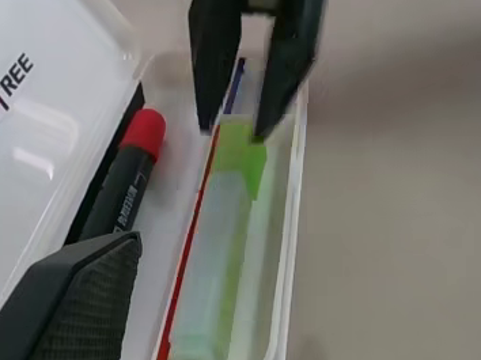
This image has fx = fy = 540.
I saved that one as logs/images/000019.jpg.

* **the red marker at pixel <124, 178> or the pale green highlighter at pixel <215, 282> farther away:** the red marker
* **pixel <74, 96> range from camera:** 27.6 cm
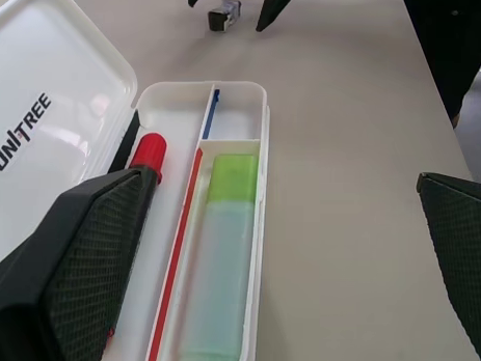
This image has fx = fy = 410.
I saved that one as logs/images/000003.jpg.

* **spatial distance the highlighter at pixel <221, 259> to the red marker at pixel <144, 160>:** 8.2 cm
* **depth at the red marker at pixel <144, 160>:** 24.7 cm
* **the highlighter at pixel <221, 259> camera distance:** 20.4 cm
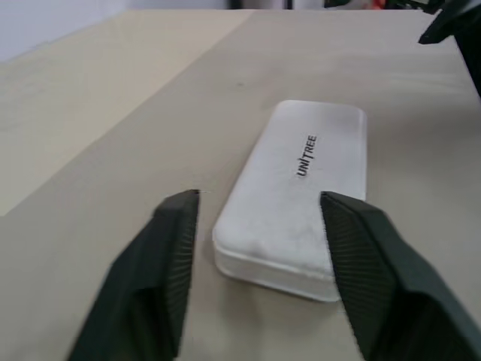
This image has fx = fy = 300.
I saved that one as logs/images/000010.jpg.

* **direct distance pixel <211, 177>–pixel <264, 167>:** 5.9 cm
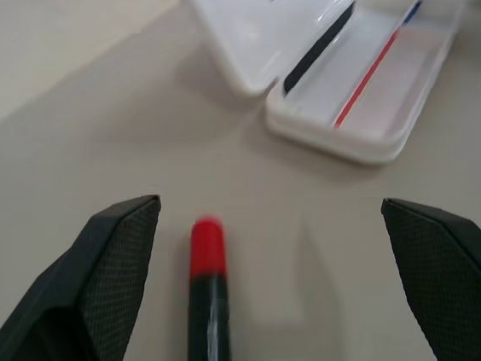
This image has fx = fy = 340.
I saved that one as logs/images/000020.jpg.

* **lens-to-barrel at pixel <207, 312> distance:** 14.6 cm
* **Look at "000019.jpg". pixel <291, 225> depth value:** 21.7 cm
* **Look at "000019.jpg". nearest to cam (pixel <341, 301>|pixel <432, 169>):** pixel <341, 301>
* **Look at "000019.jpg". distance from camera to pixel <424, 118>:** 26.5 cm
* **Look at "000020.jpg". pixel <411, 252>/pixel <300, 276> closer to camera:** pixel <411, 252>
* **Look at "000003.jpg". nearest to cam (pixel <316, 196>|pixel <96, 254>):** pixel <96, 254>
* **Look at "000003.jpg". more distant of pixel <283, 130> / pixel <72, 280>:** pixel <283, 130>
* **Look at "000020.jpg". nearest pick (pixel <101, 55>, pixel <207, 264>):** pixel <207, 264>
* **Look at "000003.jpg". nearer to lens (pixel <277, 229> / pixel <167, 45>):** pixel <277, 229>
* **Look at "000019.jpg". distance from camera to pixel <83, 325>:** 7.5 cm
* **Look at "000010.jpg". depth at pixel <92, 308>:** 6.2 cm
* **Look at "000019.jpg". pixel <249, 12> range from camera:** 22.3 cm
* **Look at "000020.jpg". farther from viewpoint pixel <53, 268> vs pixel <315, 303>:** pixel <315, 303>
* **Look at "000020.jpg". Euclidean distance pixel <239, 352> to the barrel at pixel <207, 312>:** 2.3 cm
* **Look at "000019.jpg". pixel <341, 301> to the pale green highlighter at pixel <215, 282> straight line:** 4.8 cm
